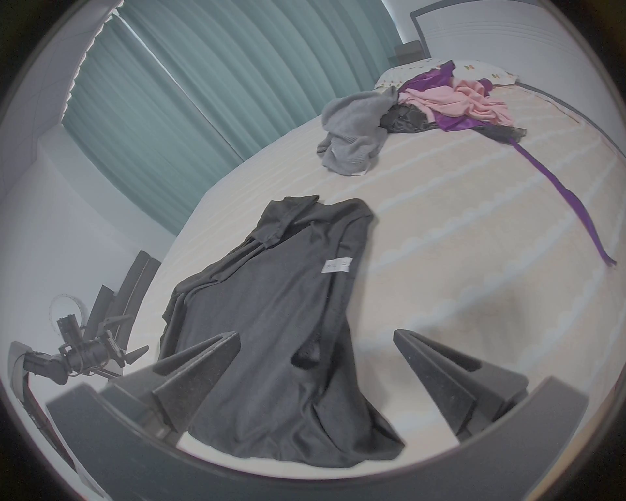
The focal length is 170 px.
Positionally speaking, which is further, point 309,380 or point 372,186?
point 372,186

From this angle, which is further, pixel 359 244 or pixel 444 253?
pixel 359 244

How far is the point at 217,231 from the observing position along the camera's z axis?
0.497 metres

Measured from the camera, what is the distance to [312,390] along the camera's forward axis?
0.418 feet

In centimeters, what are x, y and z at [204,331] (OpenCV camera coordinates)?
(-19.5, 14.5, 25.6)

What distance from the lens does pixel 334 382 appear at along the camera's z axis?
126mm

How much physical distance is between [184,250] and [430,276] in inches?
31.94

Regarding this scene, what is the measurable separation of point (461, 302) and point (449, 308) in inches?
0.51

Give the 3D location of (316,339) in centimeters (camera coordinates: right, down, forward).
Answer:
(0.4, 8.8, 15.7)

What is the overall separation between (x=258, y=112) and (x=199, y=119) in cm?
53.6

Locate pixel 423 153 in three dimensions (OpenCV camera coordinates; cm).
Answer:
(20.1, -17.5, 24.6)

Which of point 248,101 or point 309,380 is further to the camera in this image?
point 248,101

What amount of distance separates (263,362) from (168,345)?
0.957 ft

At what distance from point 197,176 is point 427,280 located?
6.716 ft

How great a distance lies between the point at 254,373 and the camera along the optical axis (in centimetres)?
16.8

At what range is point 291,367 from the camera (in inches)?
5.99

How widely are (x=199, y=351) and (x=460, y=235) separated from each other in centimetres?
23.8

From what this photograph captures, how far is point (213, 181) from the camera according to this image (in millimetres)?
1556

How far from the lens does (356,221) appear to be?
222 mm

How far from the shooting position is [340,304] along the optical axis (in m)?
0.168

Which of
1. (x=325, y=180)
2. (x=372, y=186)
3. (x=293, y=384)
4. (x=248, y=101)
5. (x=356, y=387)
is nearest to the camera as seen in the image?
(x=356, y=387)

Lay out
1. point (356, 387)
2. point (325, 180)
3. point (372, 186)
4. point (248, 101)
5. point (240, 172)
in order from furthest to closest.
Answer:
point (248, 101) → point (240, 172) → point (325, 180) → point (372, 186) → point (356, 387)

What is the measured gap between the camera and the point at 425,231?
0.172 m
